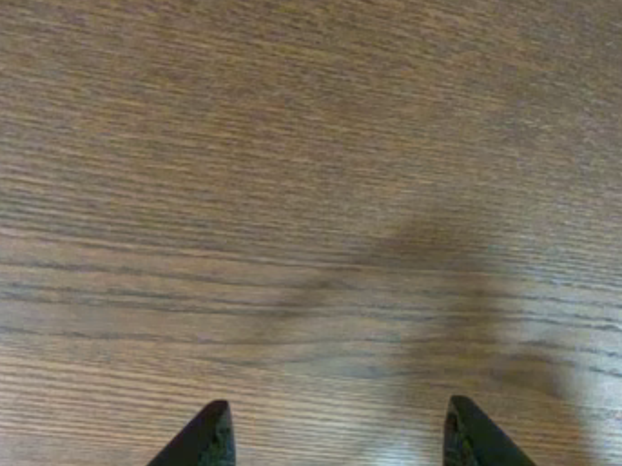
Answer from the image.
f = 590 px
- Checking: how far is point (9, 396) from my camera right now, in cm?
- 18.1 centimeters.
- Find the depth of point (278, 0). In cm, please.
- 16.5 centimeters.
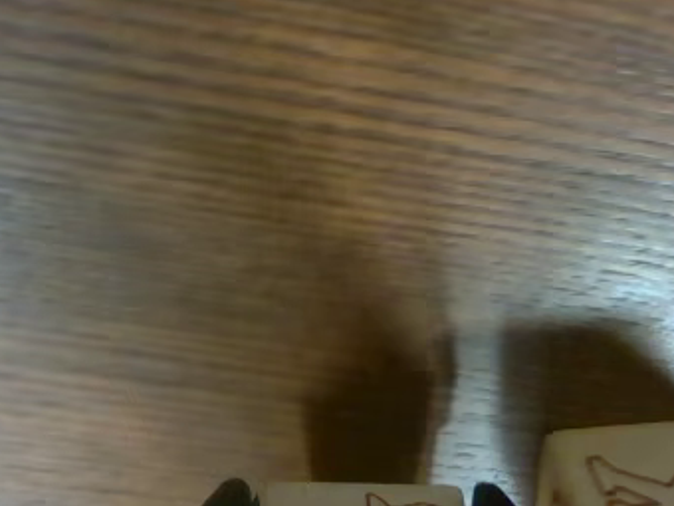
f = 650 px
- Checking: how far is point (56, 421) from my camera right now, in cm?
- 10.2 centimeters.
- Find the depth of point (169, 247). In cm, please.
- 8.8 centimeters.
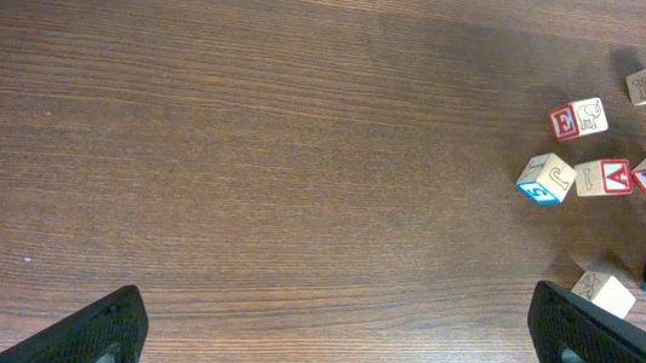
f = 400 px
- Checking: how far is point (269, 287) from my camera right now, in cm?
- 31.0 centimeters.
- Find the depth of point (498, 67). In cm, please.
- 35.9 centimeters.
